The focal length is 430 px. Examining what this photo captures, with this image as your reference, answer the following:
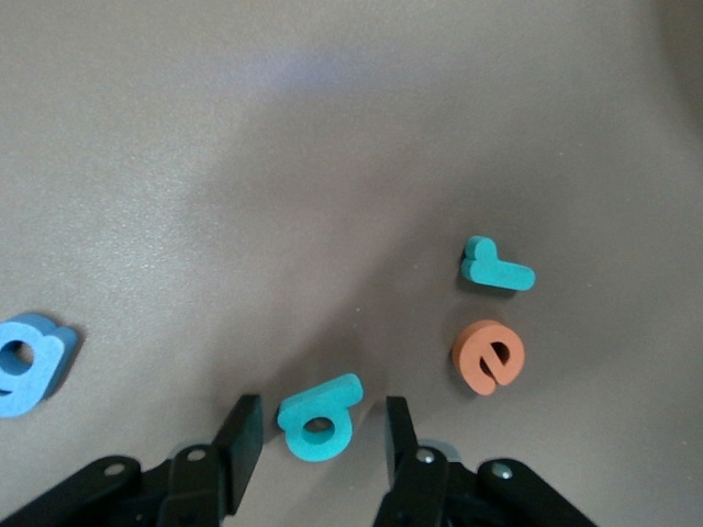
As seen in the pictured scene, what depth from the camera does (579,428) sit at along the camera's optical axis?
0.175 metres

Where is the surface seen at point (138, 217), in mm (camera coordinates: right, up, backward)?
(-73, 16, -143)

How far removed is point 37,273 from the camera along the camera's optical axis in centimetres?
14.1

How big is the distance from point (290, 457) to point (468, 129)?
13.9cm

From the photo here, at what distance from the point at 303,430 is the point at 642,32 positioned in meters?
0.191

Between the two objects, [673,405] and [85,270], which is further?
[673,405]

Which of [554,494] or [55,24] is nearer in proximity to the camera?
[554,494]

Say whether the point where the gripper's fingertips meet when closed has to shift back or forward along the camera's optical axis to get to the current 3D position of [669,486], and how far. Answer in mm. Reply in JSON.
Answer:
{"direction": "forward", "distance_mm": 20}

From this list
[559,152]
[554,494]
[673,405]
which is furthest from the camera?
[673,405]

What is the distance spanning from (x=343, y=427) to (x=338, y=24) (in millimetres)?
140

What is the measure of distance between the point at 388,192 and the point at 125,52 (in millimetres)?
97

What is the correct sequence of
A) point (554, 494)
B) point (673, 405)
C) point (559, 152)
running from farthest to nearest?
1. point (673, 405)
2. point (559, 152)
3. point (554, 494)

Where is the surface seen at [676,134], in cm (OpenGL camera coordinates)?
(12.3, 5.0, -16.1)

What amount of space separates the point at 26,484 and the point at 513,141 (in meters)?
0.214

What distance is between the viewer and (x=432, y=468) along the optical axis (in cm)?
11.0

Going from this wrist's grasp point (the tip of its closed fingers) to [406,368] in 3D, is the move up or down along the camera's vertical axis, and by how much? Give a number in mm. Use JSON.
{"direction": "up", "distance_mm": 20}

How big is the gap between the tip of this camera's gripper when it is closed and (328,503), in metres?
0.034

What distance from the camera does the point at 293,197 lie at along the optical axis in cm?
14.8

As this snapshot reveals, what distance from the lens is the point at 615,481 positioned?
0.180 meters

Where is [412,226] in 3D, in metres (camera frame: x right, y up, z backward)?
(0.021, 0.014, -0.154)

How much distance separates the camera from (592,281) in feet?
0.544

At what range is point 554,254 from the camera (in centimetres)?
16.2

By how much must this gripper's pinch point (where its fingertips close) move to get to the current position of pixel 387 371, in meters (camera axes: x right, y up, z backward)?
(0.023, 0.019, 0.003)

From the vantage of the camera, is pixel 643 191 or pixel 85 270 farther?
pixel 643 191

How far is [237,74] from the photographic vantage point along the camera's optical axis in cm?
14.0

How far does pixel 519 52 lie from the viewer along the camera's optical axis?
150 mm

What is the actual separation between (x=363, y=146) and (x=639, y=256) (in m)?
0.118
